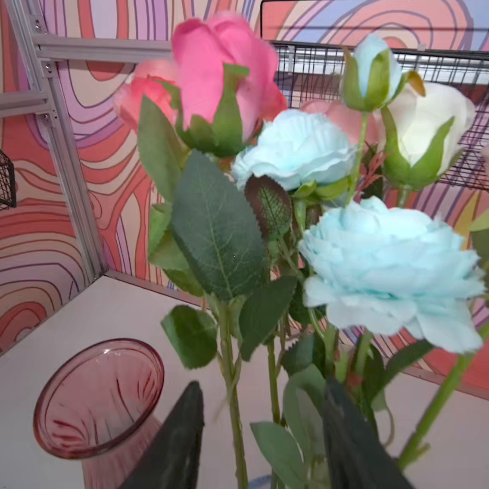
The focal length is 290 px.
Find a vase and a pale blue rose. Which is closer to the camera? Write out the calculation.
Vase: pixel (94, 423), depth ≈ 27.5 cm
Pale blue rose: pixel (396, 276), depth ≈ 10.6 cm
Compare the depths: 10.6 < 27.5
Closer: pale blue rose
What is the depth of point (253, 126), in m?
0.144
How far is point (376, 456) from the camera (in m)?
0.062
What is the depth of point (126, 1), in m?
0.455
